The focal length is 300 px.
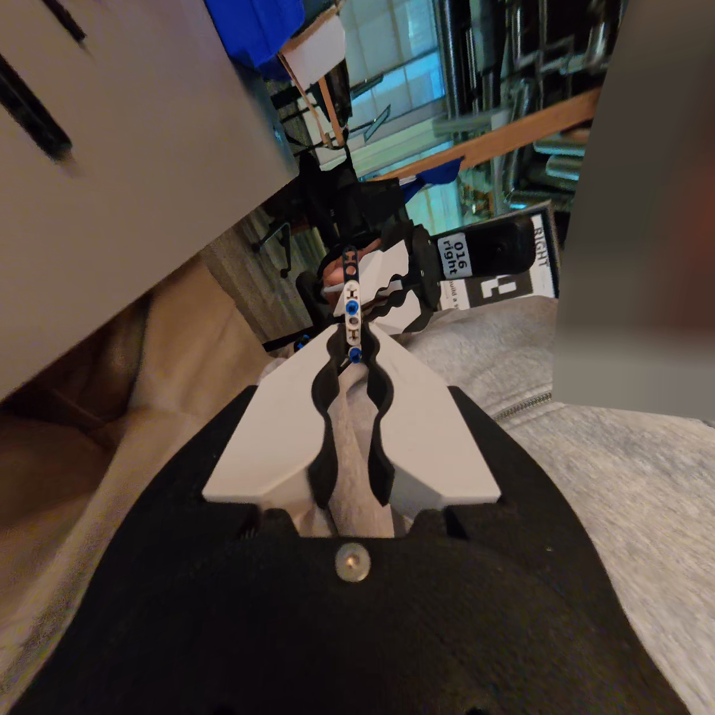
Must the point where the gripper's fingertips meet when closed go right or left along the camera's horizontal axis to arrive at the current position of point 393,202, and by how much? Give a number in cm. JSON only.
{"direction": "right", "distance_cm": 28.2}

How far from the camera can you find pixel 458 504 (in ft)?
0.21

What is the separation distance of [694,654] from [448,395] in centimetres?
13.3

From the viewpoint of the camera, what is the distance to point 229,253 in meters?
1.68

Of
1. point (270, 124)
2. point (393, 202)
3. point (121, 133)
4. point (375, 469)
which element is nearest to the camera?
point (375, 469)

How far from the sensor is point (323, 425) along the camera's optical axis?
3.19 inches

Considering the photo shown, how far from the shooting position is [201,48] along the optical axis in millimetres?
287

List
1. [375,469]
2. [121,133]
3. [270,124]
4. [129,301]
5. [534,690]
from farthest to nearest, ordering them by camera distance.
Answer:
[270,124] → [121,133] → [129,301] → [375,469] → [534,690]

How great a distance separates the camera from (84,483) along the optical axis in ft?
0.48

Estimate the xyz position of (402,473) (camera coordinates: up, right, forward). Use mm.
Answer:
(-27, 10, 69)

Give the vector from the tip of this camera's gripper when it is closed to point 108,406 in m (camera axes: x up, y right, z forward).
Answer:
(-0.048, -0.169, 0.051)

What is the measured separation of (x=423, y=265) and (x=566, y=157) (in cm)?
321.0

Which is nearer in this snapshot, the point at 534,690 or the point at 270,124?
the point at 534,690

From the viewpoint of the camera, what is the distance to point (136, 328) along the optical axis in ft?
0.68

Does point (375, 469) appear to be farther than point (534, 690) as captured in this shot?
Yes

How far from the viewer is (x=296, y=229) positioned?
252.4 centimetres

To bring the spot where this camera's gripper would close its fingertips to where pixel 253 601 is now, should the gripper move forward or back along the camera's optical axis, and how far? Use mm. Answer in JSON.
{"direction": "back", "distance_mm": 107}

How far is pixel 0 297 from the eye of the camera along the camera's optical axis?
3.46 inches

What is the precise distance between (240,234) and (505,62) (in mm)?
4065

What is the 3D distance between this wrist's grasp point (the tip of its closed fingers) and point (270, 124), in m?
0.50

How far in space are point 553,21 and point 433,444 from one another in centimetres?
484.3

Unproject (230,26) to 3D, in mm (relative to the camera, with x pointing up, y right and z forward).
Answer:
(378, -145, 342)

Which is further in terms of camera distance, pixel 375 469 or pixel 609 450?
pixel 609 450

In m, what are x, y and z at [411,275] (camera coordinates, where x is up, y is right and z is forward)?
(0.071, 0.047, 0.260)

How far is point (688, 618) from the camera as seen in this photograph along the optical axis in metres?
0.11

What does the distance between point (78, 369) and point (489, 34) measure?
18.933ft
